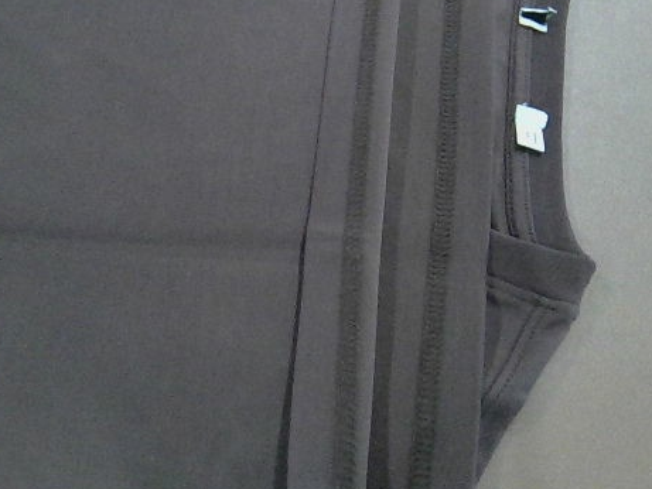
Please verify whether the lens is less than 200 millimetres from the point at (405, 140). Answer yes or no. No
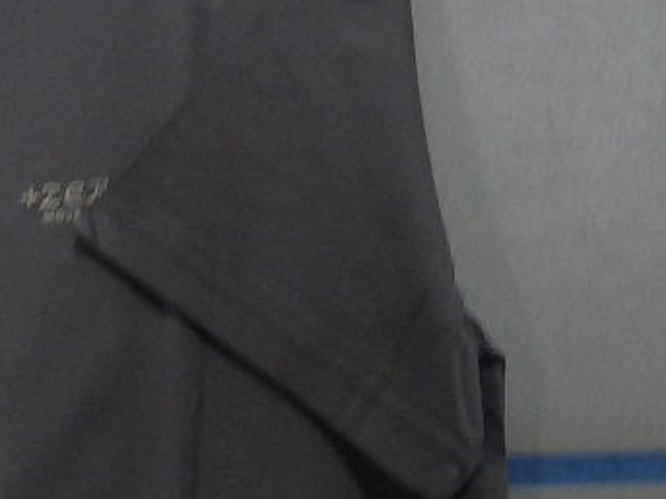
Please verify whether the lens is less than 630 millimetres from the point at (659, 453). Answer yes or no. Yes
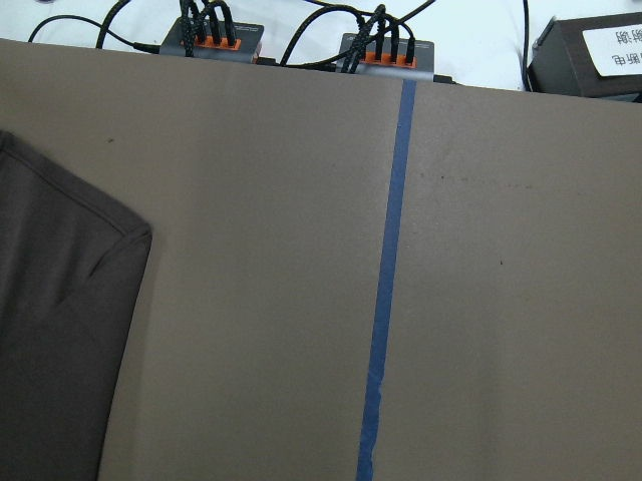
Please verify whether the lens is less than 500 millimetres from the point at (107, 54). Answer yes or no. Yes
